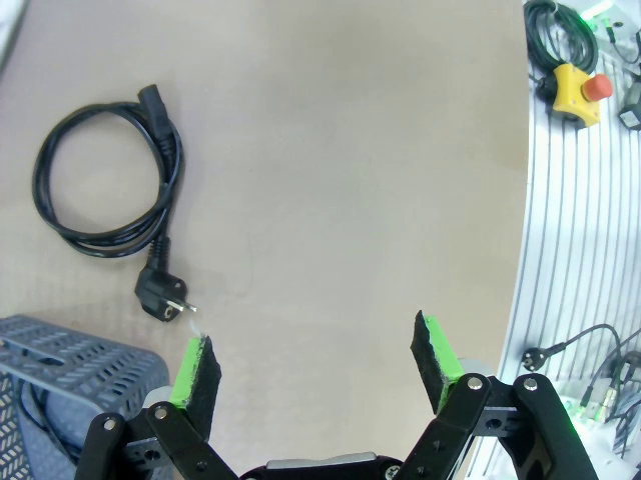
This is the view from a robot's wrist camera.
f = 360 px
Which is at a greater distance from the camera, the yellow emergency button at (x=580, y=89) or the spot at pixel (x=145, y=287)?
The yellow emergency button at (x=580, y=89), by depth.
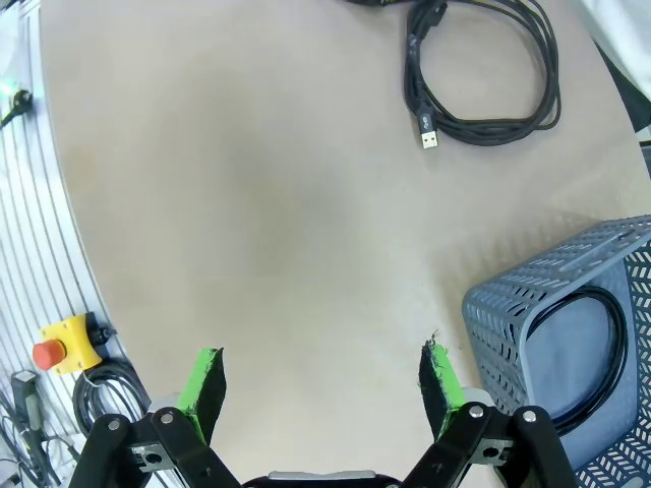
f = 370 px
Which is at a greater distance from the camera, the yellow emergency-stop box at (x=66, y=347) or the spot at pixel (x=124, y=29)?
The yellow emergency-stop box at (x=66, y=347), by depth.
